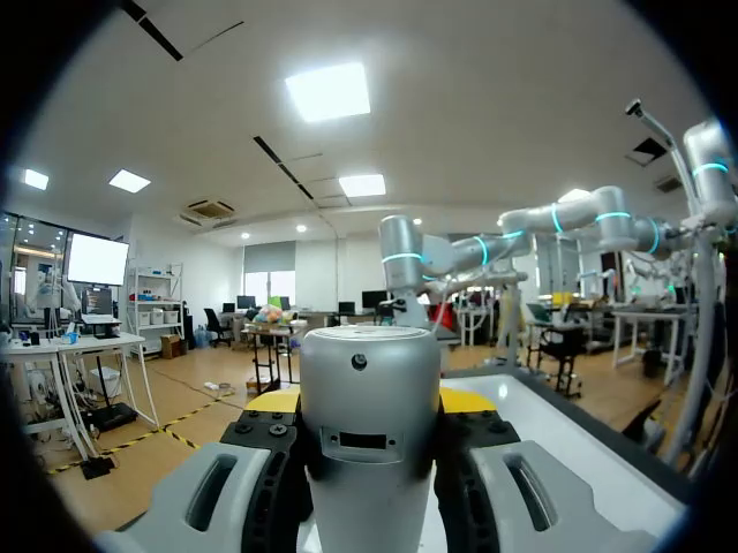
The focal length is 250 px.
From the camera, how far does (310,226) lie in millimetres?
4609

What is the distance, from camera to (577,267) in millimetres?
3770

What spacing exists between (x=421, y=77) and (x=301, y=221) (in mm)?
3473

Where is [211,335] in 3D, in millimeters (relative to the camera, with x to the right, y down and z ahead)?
(-3488, 1092, 4306)

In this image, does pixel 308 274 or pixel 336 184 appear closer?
pixel 336 184

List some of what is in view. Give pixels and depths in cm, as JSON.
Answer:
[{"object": "probe", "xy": [369, 427], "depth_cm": 6.7}]

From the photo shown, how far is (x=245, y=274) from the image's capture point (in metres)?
5.20

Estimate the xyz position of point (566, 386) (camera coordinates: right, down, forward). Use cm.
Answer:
(184.8, 98.1, 165.6)

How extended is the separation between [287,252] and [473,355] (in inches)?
166.75

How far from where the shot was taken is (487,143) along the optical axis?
2.13m

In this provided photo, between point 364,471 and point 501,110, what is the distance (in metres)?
2.52

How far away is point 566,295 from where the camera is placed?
350.2cm

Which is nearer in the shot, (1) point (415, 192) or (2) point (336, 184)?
(2) point (336, 184)

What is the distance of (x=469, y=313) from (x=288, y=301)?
3691 millimetres

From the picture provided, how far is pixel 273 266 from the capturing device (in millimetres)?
5132

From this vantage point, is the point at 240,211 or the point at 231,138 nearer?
the point at 231,138

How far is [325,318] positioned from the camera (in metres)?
4.70

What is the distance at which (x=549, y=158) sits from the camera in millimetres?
2136
